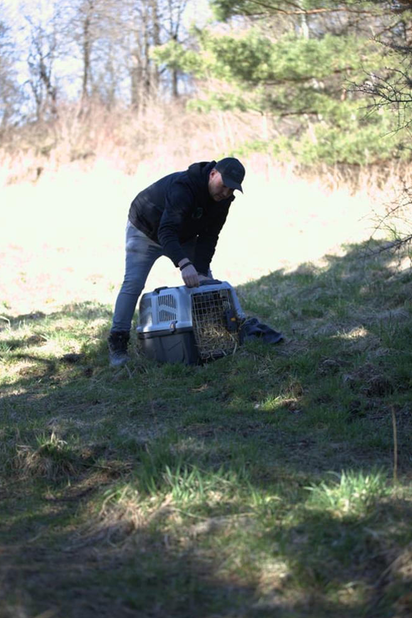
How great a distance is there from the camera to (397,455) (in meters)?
3.77

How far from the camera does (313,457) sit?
380 centimetres

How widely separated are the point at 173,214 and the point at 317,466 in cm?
255

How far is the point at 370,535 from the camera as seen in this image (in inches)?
106

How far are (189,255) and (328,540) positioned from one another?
12.0 feet

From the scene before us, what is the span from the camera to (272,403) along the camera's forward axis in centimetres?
483

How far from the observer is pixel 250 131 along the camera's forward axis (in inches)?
816

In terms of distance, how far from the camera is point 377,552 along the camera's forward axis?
262cm

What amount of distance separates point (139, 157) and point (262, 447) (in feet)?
64.2

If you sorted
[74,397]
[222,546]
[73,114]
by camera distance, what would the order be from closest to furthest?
[222,546] < [74,397] < [73,114]

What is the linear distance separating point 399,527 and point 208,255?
367 centimetres

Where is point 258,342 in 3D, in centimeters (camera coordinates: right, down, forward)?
(44, 29, 586)

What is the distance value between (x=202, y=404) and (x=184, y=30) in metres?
27.9

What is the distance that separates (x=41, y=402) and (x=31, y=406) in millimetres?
146

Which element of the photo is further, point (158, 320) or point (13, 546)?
point (158, 320)

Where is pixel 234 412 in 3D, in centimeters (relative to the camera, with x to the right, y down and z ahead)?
(20, 71, 472)

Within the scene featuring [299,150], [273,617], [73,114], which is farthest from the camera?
[73,114]

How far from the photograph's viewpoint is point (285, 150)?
15081mm

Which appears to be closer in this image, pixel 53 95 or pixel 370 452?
pixel 370 452

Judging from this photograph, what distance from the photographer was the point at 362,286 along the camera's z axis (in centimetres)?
798

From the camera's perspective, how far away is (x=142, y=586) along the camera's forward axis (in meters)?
2.52

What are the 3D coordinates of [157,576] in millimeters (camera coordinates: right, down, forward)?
(-182, 1006, 2588)
